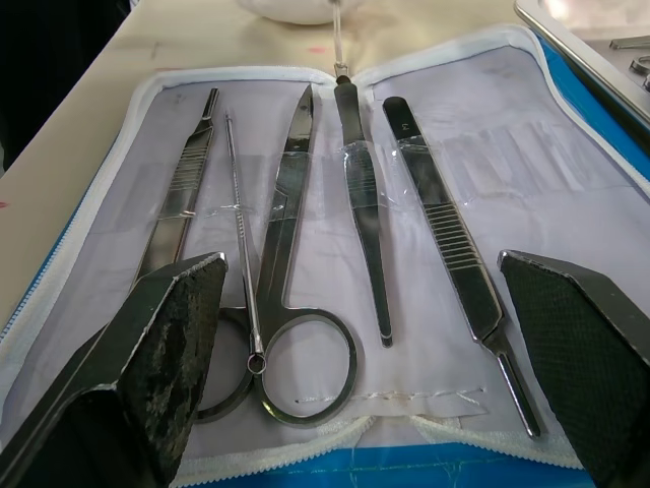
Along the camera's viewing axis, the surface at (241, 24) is 24 centimeters out.
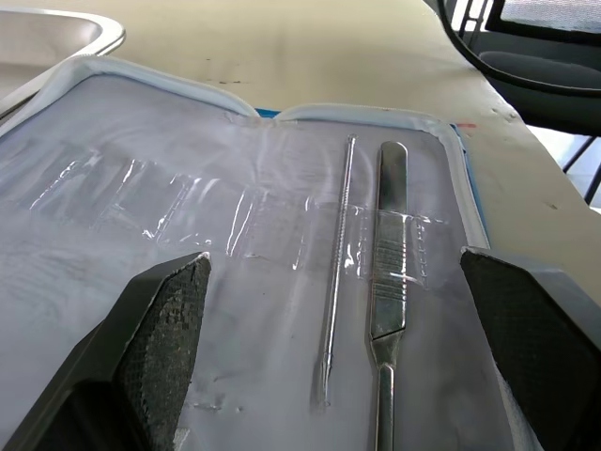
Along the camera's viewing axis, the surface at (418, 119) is 17 centimeters out.
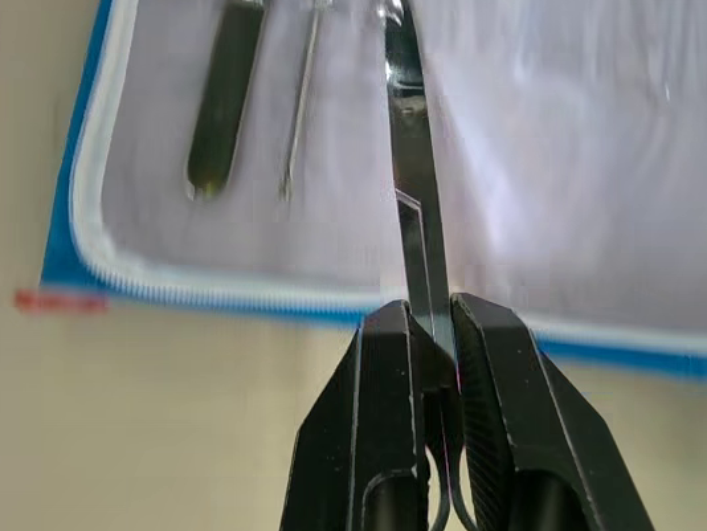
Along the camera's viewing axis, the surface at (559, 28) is 14 centimeters out.
